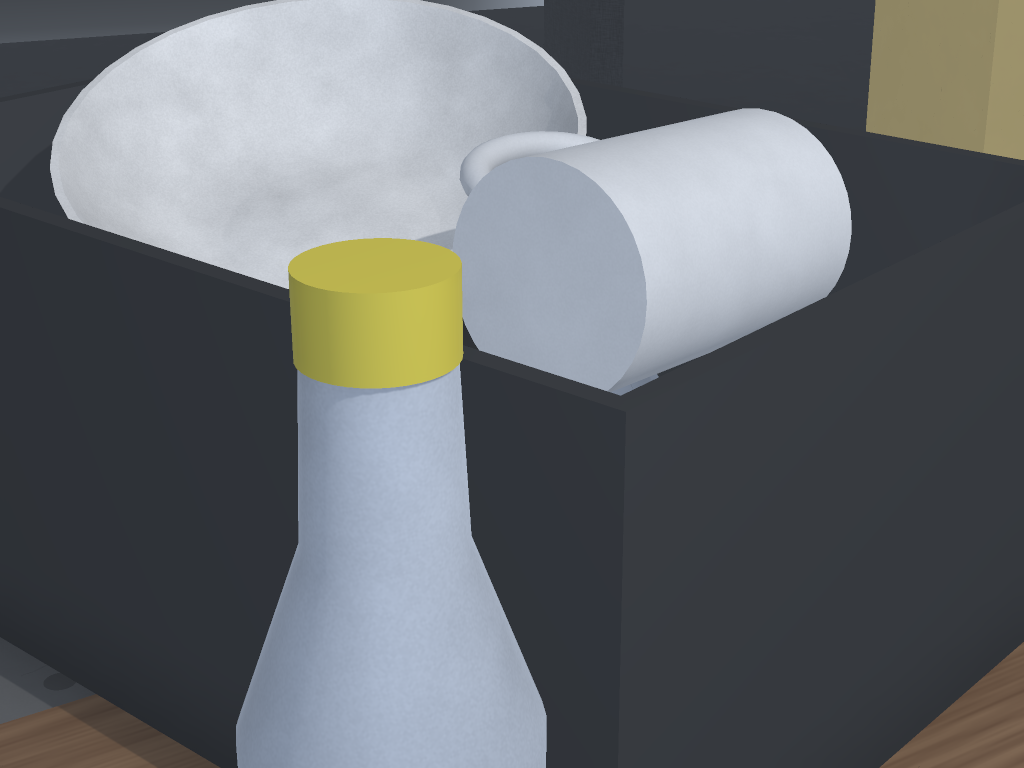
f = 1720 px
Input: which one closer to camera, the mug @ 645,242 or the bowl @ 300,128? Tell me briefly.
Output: The mug.
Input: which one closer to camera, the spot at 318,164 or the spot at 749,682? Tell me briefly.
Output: The spot at 749,682.
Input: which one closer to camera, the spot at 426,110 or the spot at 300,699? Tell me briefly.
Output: The spot at 300,699.
